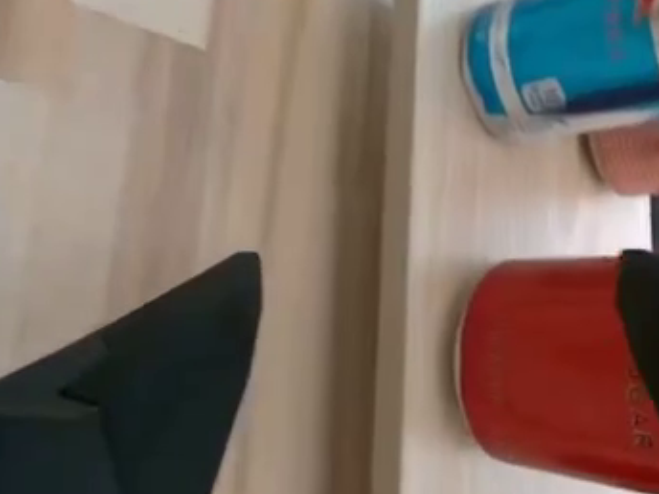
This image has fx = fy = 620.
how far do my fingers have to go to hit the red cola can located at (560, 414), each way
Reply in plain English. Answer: 0.037 m to the right, 0.068 m down and 0.039 m forward to get there.
